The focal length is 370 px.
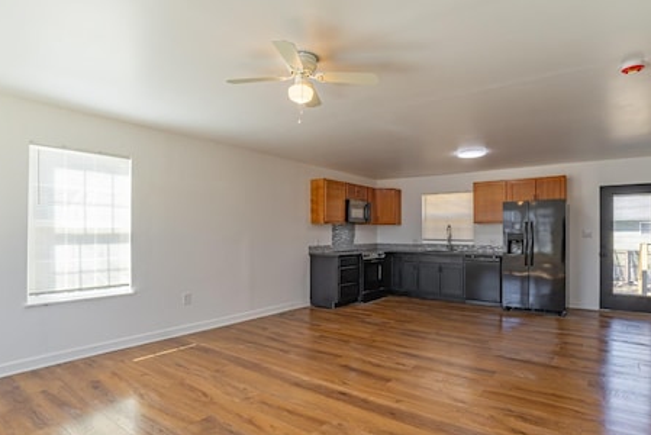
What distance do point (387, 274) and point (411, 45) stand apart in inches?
212

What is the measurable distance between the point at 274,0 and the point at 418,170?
5261 mm

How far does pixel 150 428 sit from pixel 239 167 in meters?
3.59

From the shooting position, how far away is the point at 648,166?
17.3ft

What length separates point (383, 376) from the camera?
309cm

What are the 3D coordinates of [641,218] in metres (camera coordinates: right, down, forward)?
(4.75, 0.02, 5.30)

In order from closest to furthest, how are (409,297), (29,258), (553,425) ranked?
(553,425), (29,258), (409,297)

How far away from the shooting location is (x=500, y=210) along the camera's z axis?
6.16m

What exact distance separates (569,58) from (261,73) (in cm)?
211

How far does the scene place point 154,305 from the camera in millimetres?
4357

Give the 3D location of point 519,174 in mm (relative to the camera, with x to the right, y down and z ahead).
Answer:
(3363, -726, 6257)

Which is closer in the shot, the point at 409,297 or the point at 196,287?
the point at 196,287

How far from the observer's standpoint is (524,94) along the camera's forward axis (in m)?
3.03

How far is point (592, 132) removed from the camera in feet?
13.3

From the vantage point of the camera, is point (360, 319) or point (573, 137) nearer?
point (573, 137)

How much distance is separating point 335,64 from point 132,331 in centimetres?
351

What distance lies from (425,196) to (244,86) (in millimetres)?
5169

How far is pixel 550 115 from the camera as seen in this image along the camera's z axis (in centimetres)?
350

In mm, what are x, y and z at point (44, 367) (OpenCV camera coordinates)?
(-2525, 1367, 3490)

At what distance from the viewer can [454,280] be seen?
6362 millimetres

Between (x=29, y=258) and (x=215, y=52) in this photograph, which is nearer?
(x=215, y=52)

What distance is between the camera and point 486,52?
238 cm

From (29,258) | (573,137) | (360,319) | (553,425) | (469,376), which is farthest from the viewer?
(360,319)
